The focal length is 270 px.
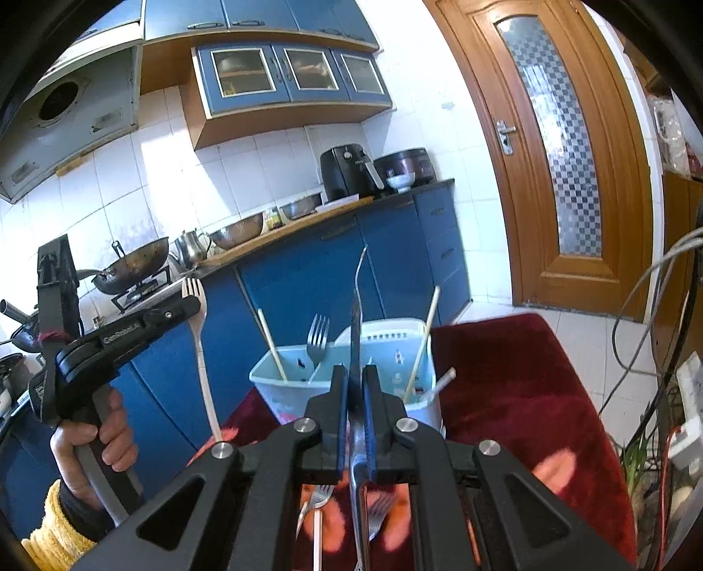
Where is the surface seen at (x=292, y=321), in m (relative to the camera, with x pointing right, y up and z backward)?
(-0.187, -0.051, -0.825)

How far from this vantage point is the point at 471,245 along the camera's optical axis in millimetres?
1493

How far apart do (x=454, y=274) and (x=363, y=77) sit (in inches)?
50.60

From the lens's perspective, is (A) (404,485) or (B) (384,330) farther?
(B) (384,330)

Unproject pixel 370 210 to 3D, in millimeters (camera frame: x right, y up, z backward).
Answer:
(67, 364, -989)

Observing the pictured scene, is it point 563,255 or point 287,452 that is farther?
point 563,255

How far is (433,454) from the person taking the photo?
65 millimetres

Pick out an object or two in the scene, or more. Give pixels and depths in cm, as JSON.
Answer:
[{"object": "metal fork", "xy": [317, 338], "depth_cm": 30.0}, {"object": "wok", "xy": [132, 264], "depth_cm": 58.8}, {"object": "black air fryer", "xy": [347, 171], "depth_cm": 113.5}, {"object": "dark red cloth", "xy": [527, 374], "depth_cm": 31.8}, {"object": "pale plastic utensil caddy", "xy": [281, 395], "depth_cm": 26.5}, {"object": "metal utensil", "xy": [356, 337], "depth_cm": 14.0}]

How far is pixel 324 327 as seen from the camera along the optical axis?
0.295m

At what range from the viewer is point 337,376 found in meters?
0.109

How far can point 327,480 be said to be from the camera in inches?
2.63

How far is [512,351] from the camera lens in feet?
1.227

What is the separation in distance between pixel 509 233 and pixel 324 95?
3.921ft

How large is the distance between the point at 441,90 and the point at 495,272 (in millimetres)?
1128

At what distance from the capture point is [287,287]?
80.0cm

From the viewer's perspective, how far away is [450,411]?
1.048 feet

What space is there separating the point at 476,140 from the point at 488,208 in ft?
1.281

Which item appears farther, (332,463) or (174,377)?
(174,377)
